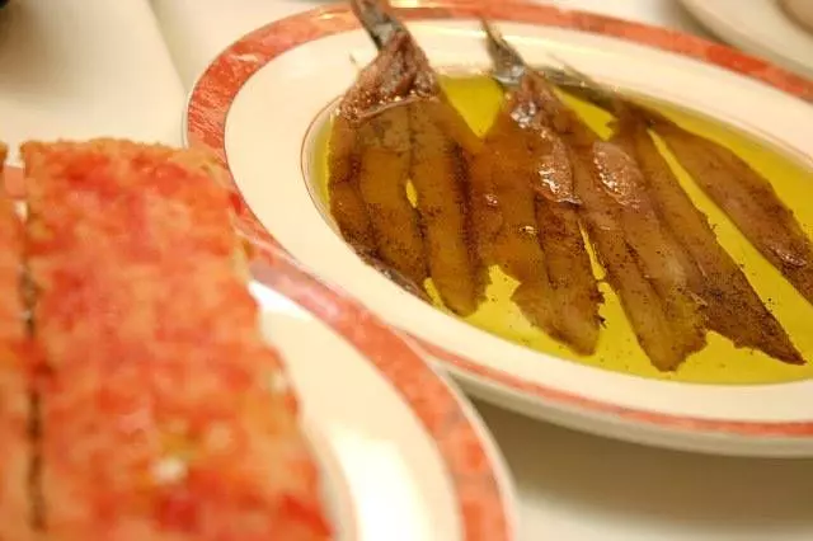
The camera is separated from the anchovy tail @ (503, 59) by 0.510 m.
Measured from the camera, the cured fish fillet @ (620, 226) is 0.453 m away.
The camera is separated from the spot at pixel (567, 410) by 0.365 m.
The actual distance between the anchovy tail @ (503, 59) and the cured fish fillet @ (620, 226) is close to 0.081 m.
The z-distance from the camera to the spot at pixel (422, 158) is 0.456 m.
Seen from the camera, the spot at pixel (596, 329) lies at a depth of 0.409 m.
